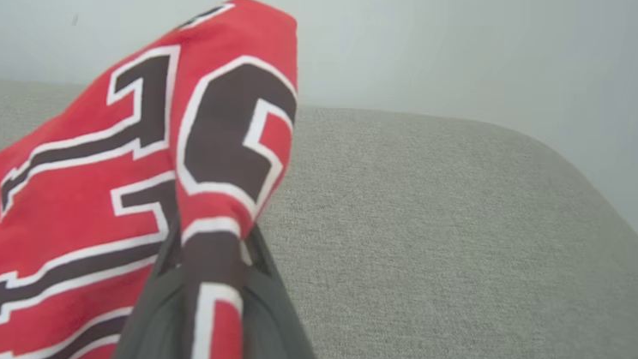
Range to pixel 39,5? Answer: The range from the camera to pixel 39,5 is 0.402 m.
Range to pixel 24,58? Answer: The range from the camera to pixel 24,58 is 0.429 m.
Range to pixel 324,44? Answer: The range from the camera to pixel 324,44 is 0.474 m.
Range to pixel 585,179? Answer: The range from the camera to pixel 585,179 is 0.383 m.
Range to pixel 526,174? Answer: The range from the camera to pixel 526,174 is 0.353 m.
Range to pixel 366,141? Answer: The range from the camera to pixel 366,141 is 0.337 m.
